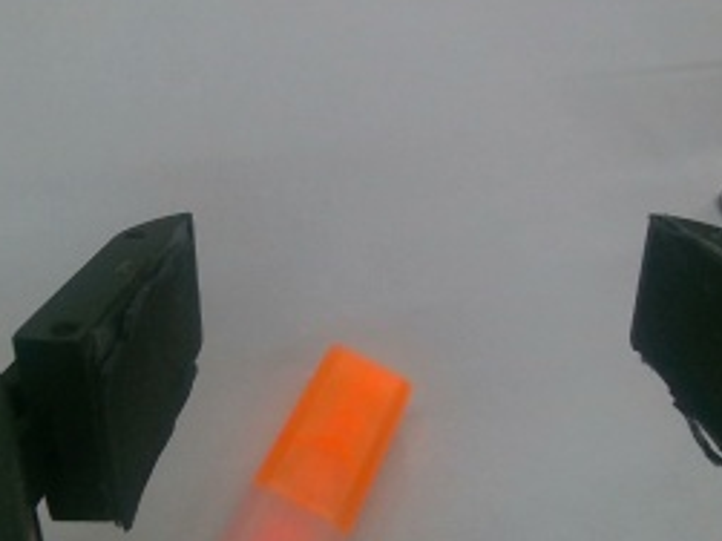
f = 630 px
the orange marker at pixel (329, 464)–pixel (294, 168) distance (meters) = 0.104
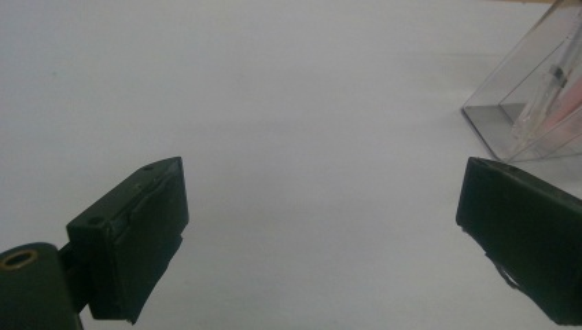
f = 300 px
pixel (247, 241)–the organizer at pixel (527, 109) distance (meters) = 0.212
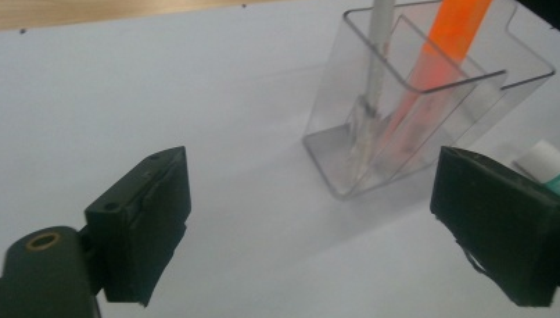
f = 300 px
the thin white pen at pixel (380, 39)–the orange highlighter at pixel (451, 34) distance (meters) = 0.048
